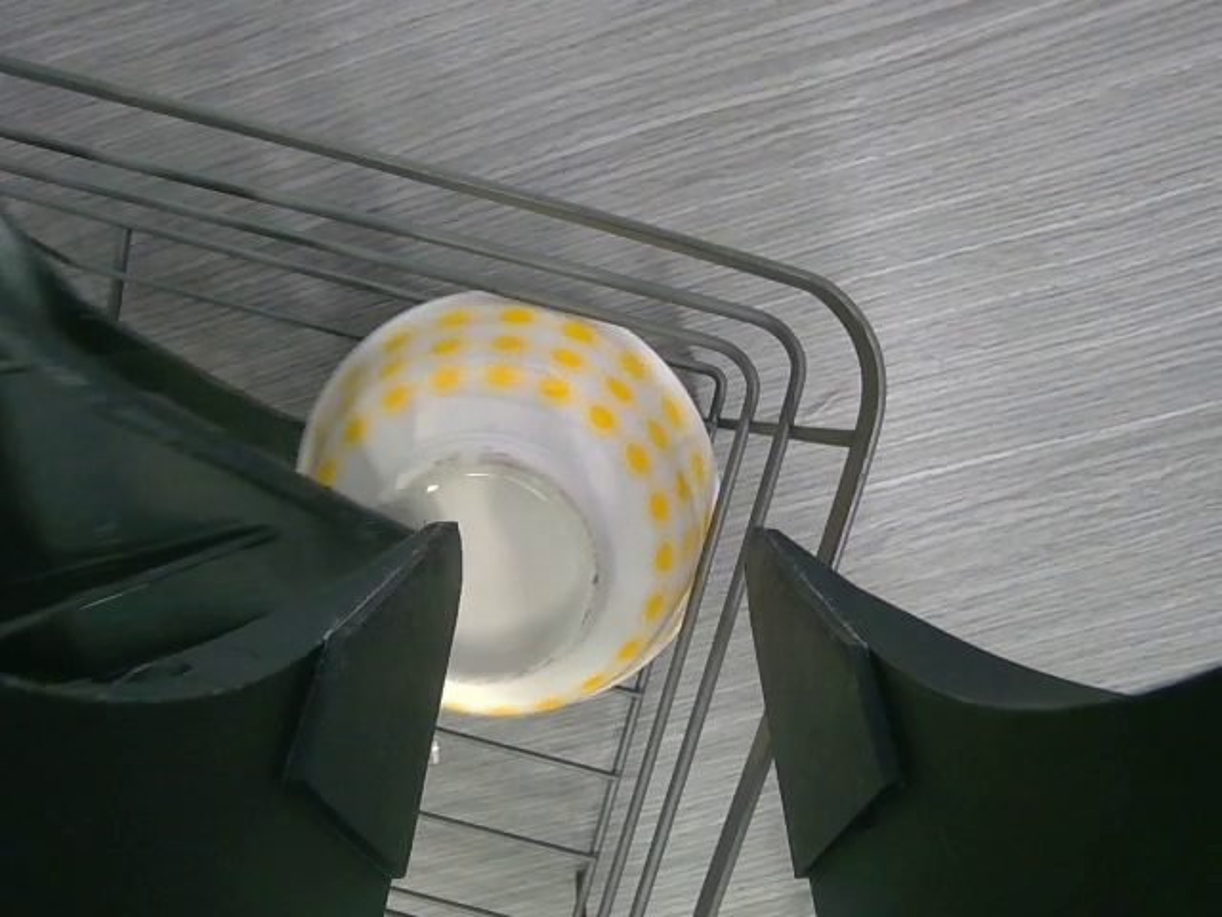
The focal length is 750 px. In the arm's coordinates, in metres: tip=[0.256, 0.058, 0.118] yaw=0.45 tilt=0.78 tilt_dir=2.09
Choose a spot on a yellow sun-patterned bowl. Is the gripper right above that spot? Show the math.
Yellow sun-patterned bowl: at (524, 425)
Where the gripper would land: (607, 530)
Offset right in the picture ≈ -0.018 m
Offset up in the picture ≈ 0.023 m
Picture right, in the arm's axes = (cos(yaw), sin(yaw)) = (cos(0.45), sin(0.45)) = (0.900, 0.435)
Picture up, in the arm's axes = (-sin(yaw), cos(yaw)) = (-0.435, 0.900)
Move = offset right × picture right + offset up × picture up = -0.018 × (0.900, 0.435) + 0.023 × (-0.435, 0.900) = (-0.026, 0.013) m
New position = tip + move = (0.256, 0.058) + (-0.026, 0.013) = (0.230, 0.071) m
Length of the move = √((-0.026)² + 0.013²) = 0.029 m
Lined up (within 0.02 m)? 0.029 ≥ 0.02, so no
